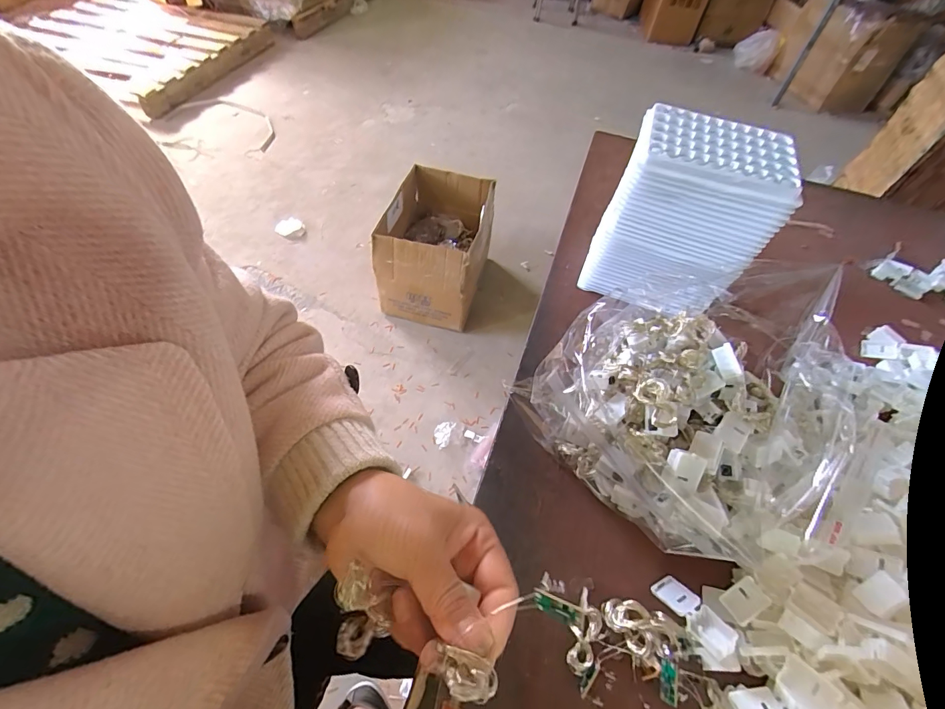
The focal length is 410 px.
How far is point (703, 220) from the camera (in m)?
0.36
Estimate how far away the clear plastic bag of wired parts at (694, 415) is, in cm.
33.1
